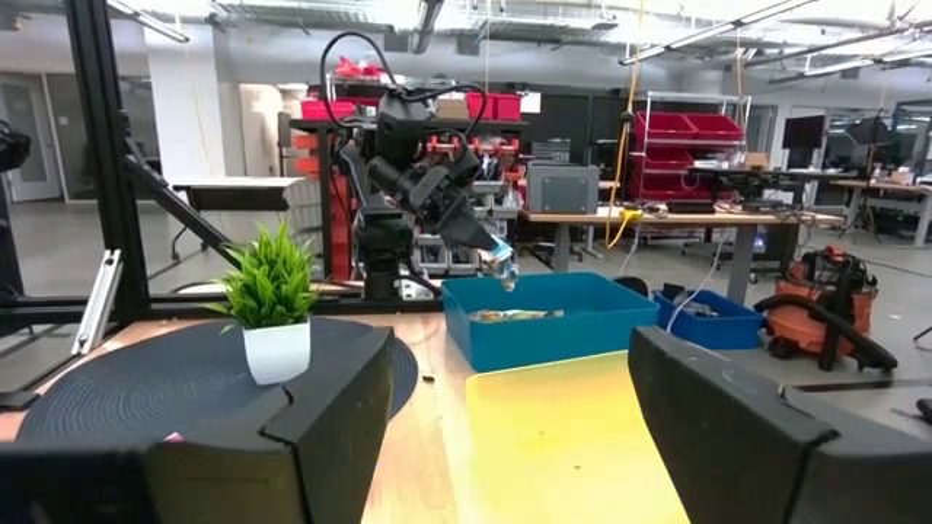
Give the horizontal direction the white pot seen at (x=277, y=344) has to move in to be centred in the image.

right

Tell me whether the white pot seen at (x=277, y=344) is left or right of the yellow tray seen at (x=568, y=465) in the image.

left

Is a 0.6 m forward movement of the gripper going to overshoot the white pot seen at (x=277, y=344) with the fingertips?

Yes.

